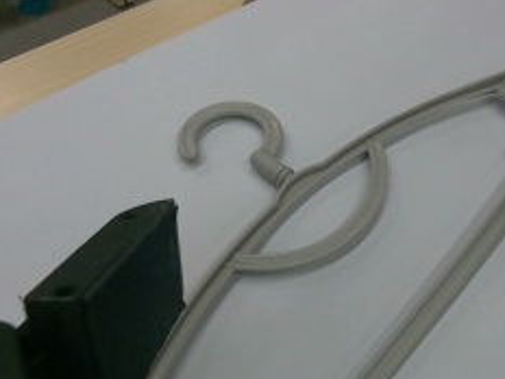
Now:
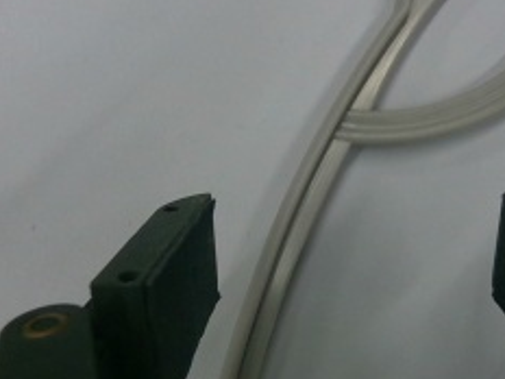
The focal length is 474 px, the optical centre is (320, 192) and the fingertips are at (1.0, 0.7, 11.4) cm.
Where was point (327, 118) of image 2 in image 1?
[223, 254]
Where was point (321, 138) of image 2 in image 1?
[218, 265]
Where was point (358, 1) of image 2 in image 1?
[255, 201]
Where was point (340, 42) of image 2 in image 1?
[240, 218]
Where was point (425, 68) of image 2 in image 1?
[287, 235]
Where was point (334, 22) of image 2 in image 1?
[238, 208]
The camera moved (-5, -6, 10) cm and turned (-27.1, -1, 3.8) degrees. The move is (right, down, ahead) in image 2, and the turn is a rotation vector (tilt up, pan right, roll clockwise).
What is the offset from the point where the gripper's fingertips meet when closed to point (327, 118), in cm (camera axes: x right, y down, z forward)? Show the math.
Same point in image 1: (223, 254)
Lens distortion: small
Without the rotation = (223, 254) rotated by (27.1, 1, -3.8) degrees = (224, 30)
Parallax in x = 224 - 327 = -103 px
Pixels from centre = 224 - 320 = -96 px
Depth = (focal length * move right - pixels from centre * move ahead) / parallax = (474 * (-5) - (-96) * 10) / (-103) = (-2370 - (-960)) / (-103) = -1410 / (-103) = 13.7 cm
Right of the camera = (x - centre x) * depth / focal length = (327 - 320) * 13.7 / 474 = 0.2 cm
Down from the camera = (y - centre y) * depth / focal length = (118 - 192) * 13.7 / 474 = -2.1 cm
From the fingertips = (right, down, depth) - fingertips = (0.2, -2.1, 13.7) - (1.0, 0.7, 11.4) = (-0.8, -2.8, 2.3) cm
Is that point where the fingertips would close? no
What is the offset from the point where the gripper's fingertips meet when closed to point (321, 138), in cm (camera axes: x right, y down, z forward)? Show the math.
Same point in image 1: (218, 265)
Lens distortion: small
Without the rotation = (218, 265) rotated by (27.1, 1, -3.8) degrees = (221, 42)
Parallax in x = 221 - 321 = -100 px
Pixels from centre = 221 - 320 = -99 px
Depth = (focal length * move right - pixels from centre * move ahead) / parallax = (474 * (-5) - (-99) * 10) / (-100) = (-2370 - (-990)) / (-100) = -1380 / (-100) = 13.8 cm
Right of the camera = (x - centre x) * depth / focal length = (321 - 320) * 13.8 / 474 = 0.0 cm
Down from the camera = (y - centre y) * depth / focal length = (138 - 192) * 13.8 / 474 = -1.6 cm
From the fingertips = (right, down, depth) - fingertips = (0.0, -1.6, 13.8) - (1.0, 0.7, 11.4) = (-1.0, -2.3, 2.4) cm
Is that point where the fingertips would close? no
